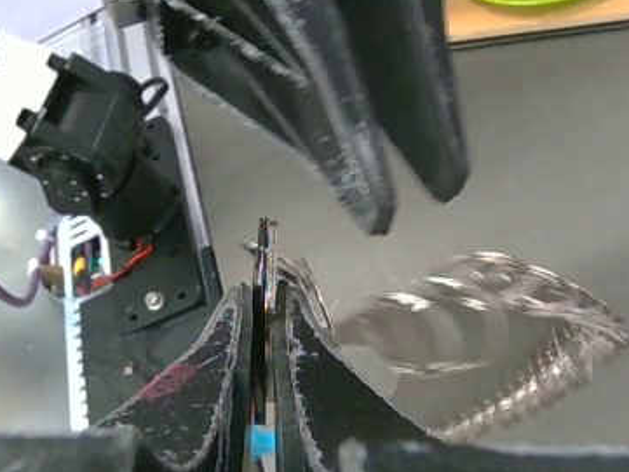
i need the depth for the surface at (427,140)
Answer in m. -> 0.167
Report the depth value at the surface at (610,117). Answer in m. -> 0.454
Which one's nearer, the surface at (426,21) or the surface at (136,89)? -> surface at (426,21)
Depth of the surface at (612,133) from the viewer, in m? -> 0.448
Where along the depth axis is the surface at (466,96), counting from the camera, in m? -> 0.503
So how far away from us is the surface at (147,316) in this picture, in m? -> 0.494
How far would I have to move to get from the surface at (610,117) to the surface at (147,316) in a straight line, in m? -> 0.347
